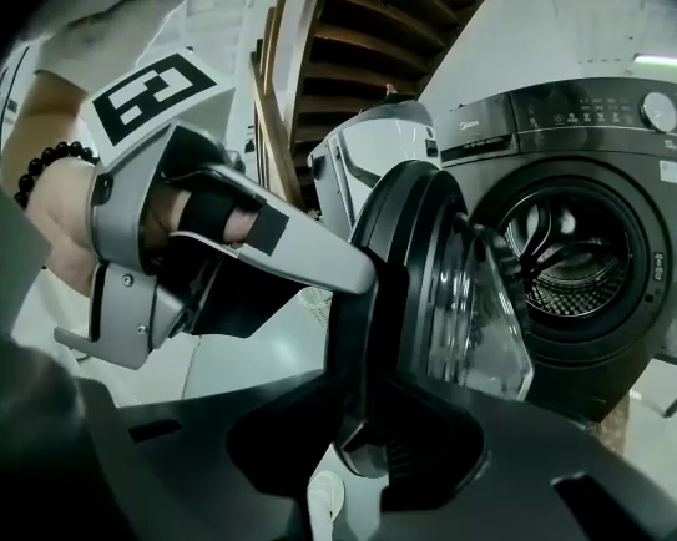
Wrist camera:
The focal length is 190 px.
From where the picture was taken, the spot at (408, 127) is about 62 centimeters away.
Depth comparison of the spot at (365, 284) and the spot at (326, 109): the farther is the spot at (326, 109).
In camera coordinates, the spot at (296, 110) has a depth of 114 centimeters.
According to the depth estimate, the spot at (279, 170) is 145 centimeters from the camera.
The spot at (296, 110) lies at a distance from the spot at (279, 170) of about 48 centimeters.
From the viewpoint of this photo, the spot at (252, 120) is 238 centimeters away.
